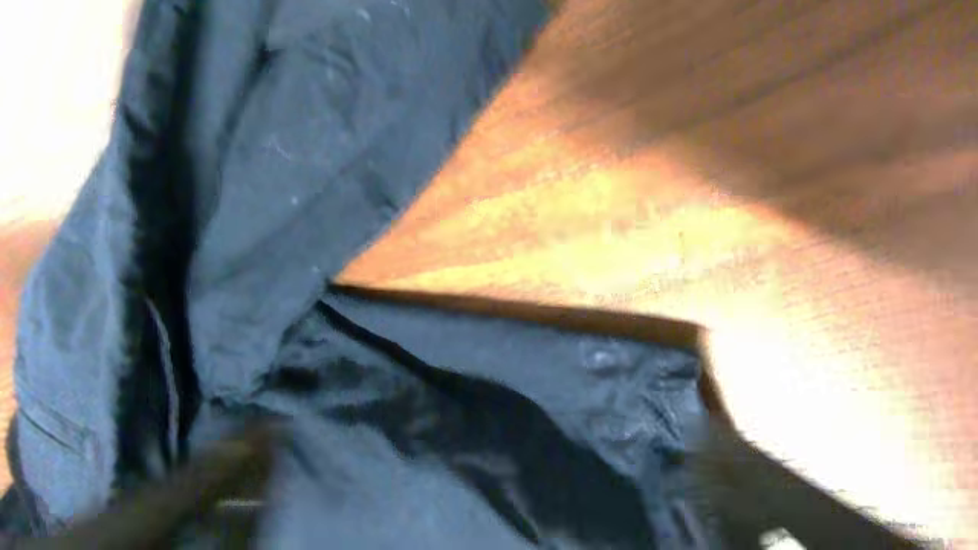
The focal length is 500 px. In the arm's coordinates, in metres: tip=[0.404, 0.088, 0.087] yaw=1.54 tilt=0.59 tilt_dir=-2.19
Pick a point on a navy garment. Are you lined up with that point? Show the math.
Navy garment: pixel (486, 428)
Where the gripper would land: (616, 344)
Offset right in the image ≈ -0.051 m
Offset up in the image ≈ -0.041 m
Image right, in the arm's axes = (cos(yaw), sin(yaw)) = (cos(1.54), sin(1.54)) = (0.031, 1.000)
Image up, in the arm's axes = (-sin(yaw), cos(yaw)) = (-1.000, 0.031)
Move = offset right × image right + offset up × image up = -0.051 × (0.031, 1.000) + (-0.041) × (-1.000, 0.031) = (0.039, -0.052) m
Goal = tip + move = (0.404, 0.088) + (0.039, -0.052) = (0.443, 0.036) m
Length of the move = √(0.039² + (-0.052)²) = 0.065 m
Lined up (within 0.02 m)? 0.065 ≥ 0.02, so no
